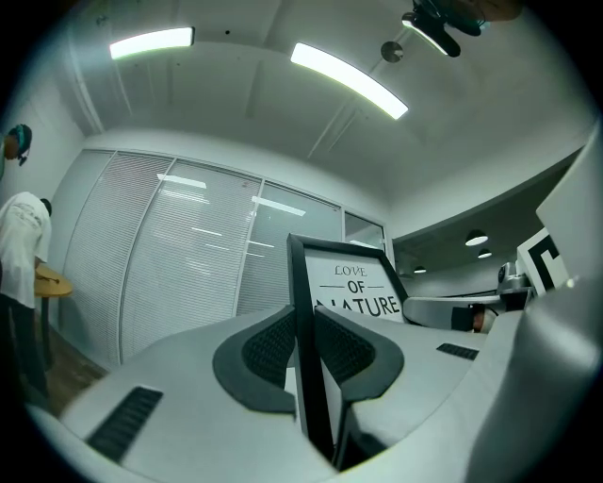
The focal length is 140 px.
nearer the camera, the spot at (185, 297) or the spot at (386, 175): The spot at (185, 297)
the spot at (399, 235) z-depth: 7.2 ft
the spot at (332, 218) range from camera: 6.1 ft
